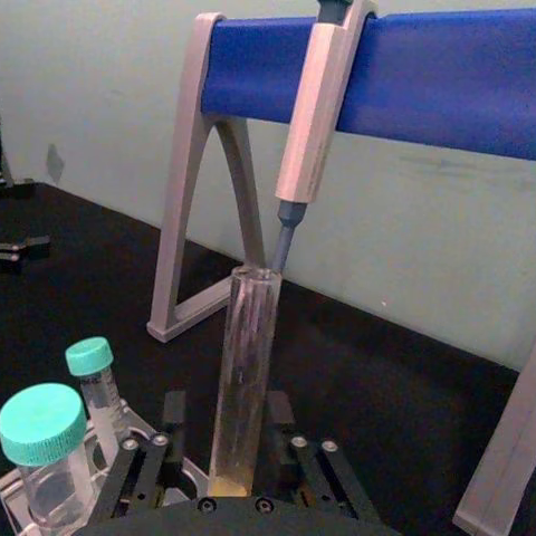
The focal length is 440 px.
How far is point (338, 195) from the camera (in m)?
0.435
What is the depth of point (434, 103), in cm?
23.7
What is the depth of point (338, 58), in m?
0.247
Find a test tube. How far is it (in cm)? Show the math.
Pixel: (255, 285)
Edges: (220, 379), (266, 385)
Size in pixels = √((266 - 220)² + (385 - 379)²) = 46 px
True size ≈ 1.7 cm
Distance = focal length · true size / size in pixels = 440 · 1.7 / 46 = 16.3 cm
